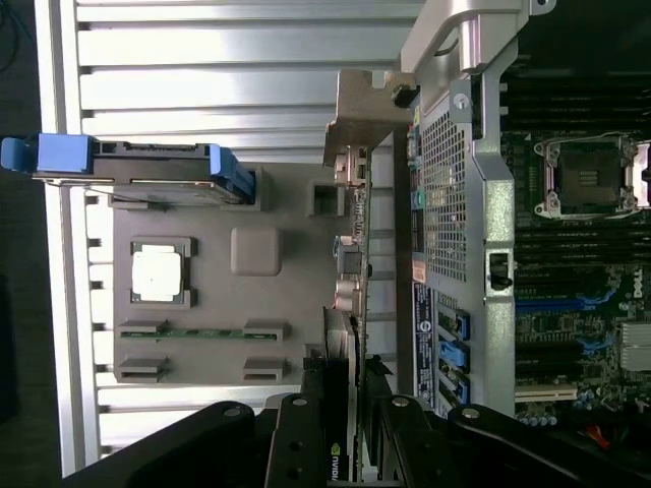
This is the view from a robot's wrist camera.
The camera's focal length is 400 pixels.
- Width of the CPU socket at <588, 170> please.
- 8.1 cm
